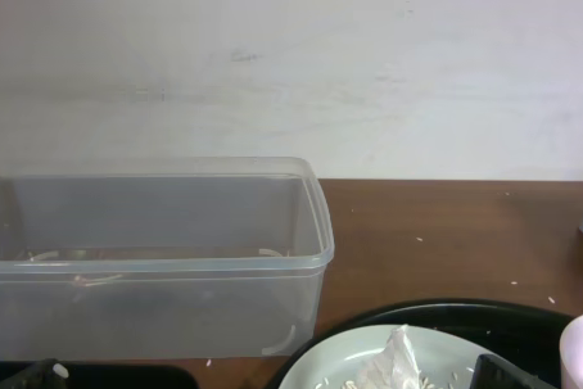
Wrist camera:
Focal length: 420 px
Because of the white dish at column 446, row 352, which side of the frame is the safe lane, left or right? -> Left.
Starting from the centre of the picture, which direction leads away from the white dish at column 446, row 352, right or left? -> Left.
